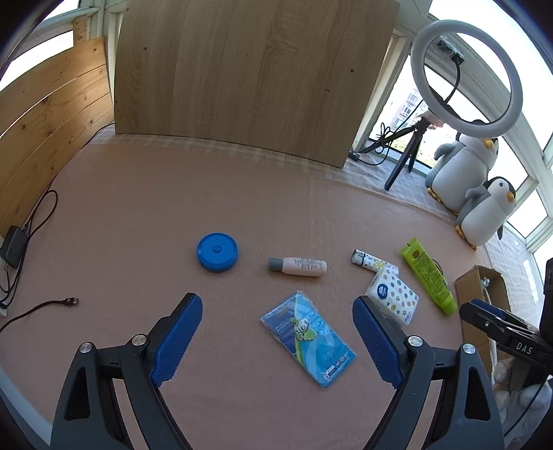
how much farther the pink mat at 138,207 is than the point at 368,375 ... 6.7 cm
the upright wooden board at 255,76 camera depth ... 30.6 cm
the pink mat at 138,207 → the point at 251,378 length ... 27.8 cm
